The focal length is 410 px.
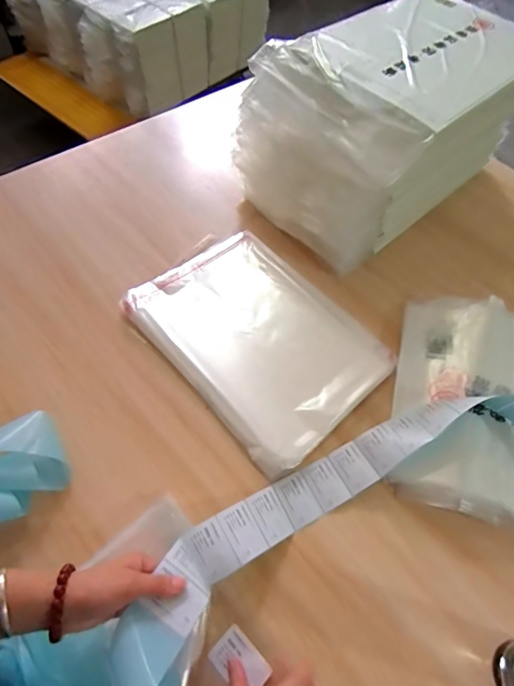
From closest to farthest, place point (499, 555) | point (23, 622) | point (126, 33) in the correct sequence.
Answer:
point (23, 622) < point (499, 555) < point (126, 33)

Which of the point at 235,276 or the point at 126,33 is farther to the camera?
the point at 126,33

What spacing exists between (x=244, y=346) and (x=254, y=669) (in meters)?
0.381

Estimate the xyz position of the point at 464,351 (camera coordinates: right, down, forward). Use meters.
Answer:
(0.301, 0.012, 0.601)

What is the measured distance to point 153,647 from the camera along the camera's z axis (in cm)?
36.1

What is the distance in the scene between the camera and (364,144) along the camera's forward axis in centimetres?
54.4

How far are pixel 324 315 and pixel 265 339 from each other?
0.107 meters

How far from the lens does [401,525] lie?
506 millimetres

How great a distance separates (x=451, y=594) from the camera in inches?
18.59

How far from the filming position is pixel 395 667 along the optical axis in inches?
17.04

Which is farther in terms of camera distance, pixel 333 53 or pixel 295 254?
pixel 295 254

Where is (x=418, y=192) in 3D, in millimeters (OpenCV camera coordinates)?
(267, -248, 683)

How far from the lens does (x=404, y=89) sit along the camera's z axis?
0.562m

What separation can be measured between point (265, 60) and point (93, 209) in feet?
1.332

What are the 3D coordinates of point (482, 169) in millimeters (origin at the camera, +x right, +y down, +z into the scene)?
(455, -350, 835)

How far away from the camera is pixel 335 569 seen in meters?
0.480

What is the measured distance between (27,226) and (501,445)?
32.88 inches

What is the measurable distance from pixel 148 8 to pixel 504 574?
2.144 meters

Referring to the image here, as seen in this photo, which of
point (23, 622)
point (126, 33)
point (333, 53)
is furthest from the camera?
point (126, 33)

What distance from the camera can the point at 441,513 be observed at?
0.505 metres

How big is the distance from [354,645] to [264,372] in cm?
33.0

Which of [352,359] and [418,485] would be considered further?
[352,359]

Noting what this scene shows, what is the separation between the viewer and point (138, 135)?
894mm
